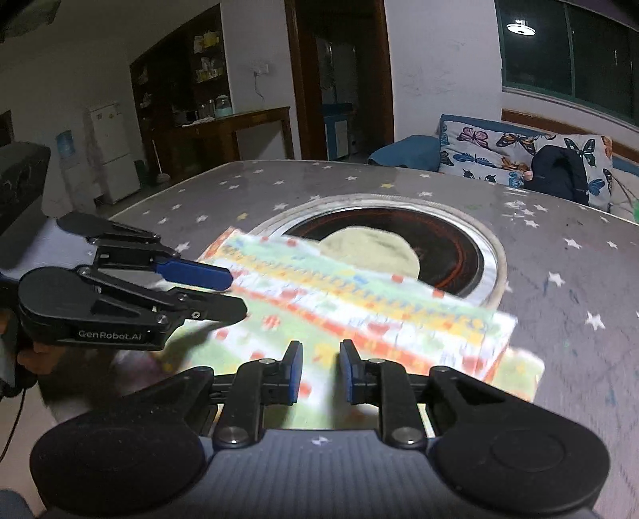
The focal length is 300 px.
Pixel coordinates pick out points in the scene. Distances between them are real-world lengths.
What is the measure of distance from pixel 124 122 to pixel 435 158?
476.9 centimetres

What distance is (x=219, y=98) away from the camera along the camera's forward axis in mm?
2483

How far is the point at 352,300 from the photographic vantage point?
0.229 m

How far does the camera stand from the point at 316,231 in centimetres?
38.1

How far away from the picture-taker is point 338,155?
3500 mm

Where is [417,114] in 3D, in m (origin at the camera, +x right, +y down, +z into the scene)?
(0.698, -1.188, 1.840)

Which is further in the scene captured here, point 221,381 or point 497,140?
point 497,140

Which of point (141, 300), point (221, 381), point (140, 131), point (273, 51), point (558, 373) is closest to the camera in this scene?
point (221, 381)

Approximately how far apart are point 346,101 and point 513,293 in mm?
4440

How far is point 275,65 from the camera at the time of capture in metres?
2.195

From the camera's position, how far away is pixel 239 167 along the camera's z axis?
30.66 inches

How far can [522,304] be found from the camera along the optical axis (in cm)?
22.9

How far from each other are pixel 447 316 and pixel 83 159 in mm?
5193

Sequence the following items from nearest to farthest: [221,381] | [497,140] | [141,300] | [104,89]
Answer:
[221,381] → [141,300] → [497,140] → [104,89]

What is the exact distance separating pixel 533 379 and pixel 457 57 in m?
2.150

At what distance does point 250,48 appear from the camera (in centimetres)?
219.6

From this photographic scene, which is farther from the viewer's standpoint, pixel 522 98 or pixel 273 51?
pixel 273 51

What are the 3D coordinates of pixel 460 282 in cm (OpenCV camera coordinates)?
(13.6, 0.5, 26.7)

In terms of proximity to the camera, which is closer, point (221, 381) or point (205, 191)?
point (221, 381)

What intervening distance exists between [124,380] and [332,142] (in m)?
3.508

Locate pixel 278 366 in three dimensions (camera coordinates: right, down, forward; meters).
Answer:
(-0.015, 0.031, 0.099)

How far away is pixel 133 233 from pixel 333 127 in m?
3.456

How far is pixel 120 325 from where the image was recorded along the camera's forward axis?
0.378ft
